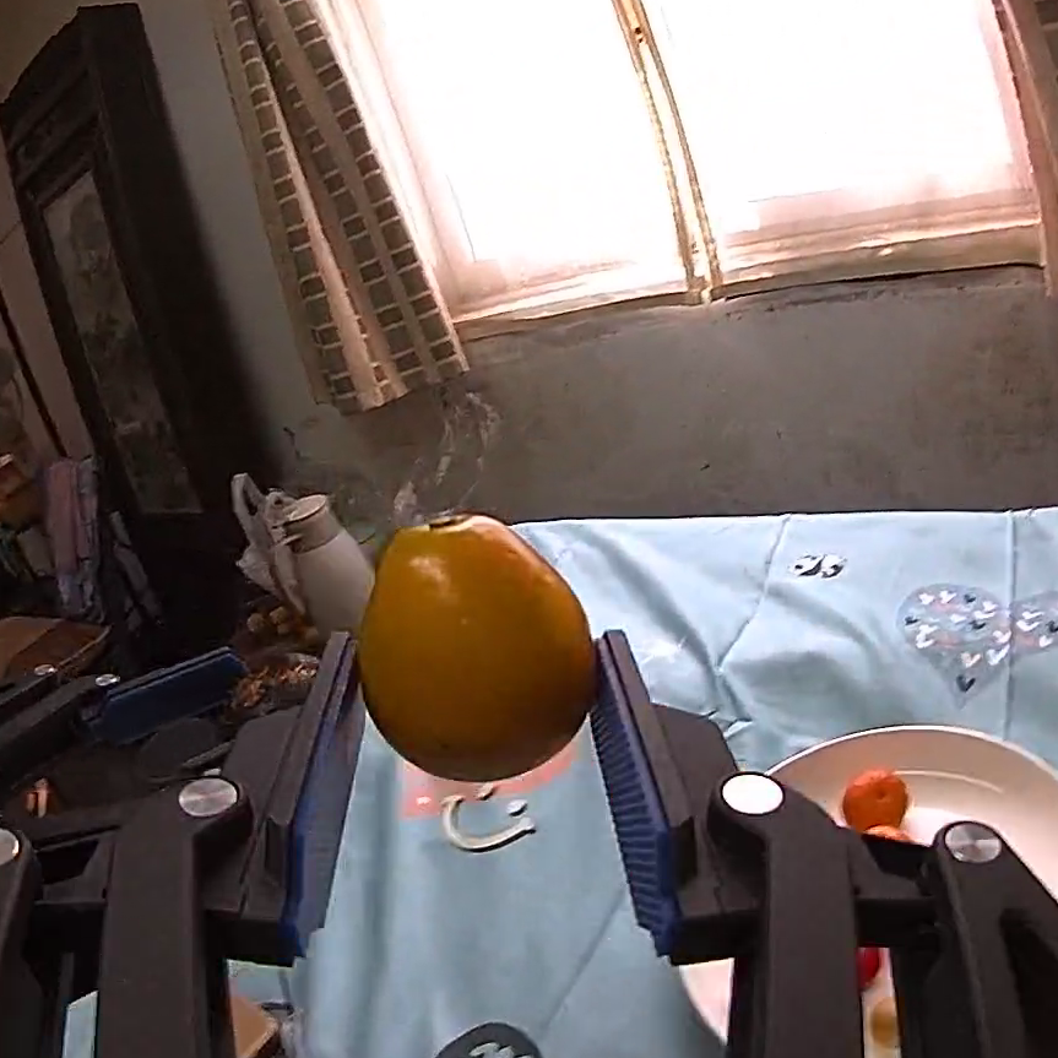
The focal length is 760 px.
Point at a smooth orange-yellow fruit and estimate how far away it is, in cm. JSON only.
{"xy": [476, 656], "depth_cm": 10.4}
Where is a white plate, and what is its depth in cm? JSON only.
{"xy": [959, 772], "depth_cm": 38.4}
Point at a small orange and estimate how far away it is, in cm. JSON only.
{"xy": [877, 795], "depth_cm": 38.1}
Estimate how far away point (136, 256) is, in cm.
150.1
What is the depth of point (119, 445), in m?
1.854
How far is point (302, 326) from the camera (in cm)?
132.0
